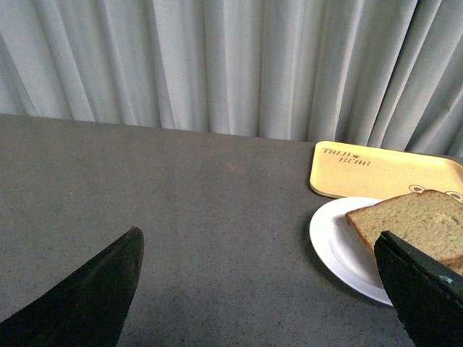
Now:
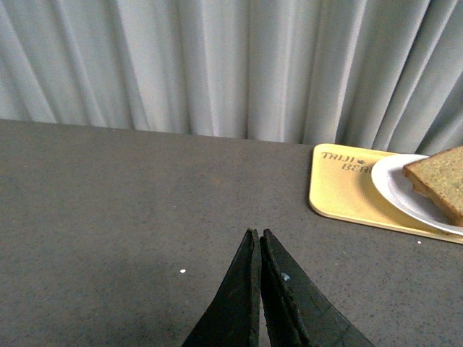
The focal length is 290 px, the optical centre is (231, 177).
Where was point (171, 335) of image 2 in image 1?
[201, 269]
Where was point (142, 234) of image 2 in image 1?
[174, 204]
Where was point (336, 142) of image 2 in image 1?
[335, 139]
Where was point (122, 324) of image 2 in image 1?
[164, 261]
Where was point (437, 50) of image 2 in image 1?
[418, 61]
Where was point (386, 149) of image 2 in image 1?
[380, 146]
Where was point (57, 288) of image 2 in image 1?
[112, 238]
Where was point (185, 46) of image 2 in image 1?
[208, 57]
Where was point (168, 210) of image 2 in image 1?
[194, 188]
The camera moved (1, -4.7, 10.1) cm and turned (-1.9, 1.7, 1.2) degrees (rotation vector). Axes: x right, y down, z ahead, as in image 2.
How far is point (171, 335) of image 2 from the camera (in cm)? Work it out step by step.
Same point in image 1: (201, 269)
Lens distortion: small
Without the rotation = (201, 269) rotated by (1.9, -1.7, -1.2) degrees = (194, 260)
Shift in y = 260 - 335 = -75 px
Pixels from centre = 260 - 177 = 83 px
Depth = (focal length · move down - pixels from centre · move ahead) / shift = (290 · (-4.7) - 83 · 10.1) / (-75) = (-1363 - 838.3) / (-75) = -2201.3 / (-75) = 29.4 cm
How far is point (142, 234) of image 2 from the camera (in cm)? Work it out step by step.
Same point in image 1: (174, 204)
Lens distortion: small
Without the rotation = (174, 204) rotated by (1.9, -1.7, -1.2) degrees = (166, 196)
Shift in y = 196 - 234 = -38 px
Pixels from centre = 196 - 177 = 19 px
Depth = (focal length · move down - pixels from centre · move ahead) / shift = (290 · (-4.7) - 19 · 10.1) / (-38) = (-1363 - 191.9) / (-38) = -1554.9 / (-38) = 40.9 cm
